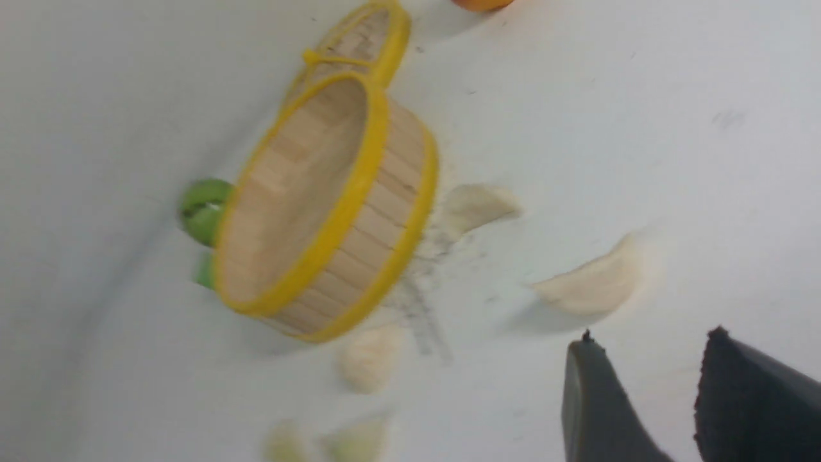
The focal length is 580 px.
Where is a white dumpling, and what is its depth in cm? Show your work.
Position in the image: (588, 290)
Opposite edges: (555, 307), (641, 261)
Apparent size = √((641 - 555)² + (307 - 261)²) = 98 px
Actual size ≈ 4.6 cm
Depth = focal length × actual size / apparent size = 580 × 4.6 / 98 = 27.2 cm
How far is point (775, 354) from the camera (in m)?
0.215
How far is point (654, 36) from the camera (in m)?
0.350
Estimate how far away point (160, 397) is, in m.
0.699
